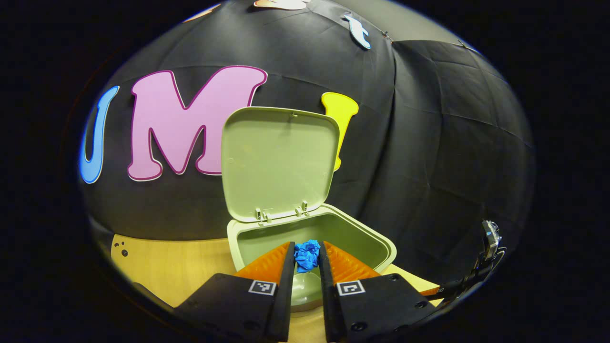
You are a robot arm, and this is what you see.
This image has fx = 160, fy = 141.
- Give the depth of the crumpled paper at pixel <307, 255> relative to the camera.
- Approx. 11.5 centimeters.
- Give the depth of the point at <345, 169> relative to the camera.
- Approx. 53.5 centimeters.
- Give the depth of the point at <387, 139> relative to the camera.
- Approx. 62.3 centimeters.
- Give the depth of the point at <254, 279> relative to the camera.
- Approx. 7.0 centimeters.
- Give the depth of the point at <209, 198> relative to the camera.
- Approx. 34.6 centimeters.
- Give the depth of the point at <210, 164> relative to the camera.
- Approx. 31.0 centimeters.
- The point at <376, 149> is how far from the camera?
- Approx. 59.8 centimeters.
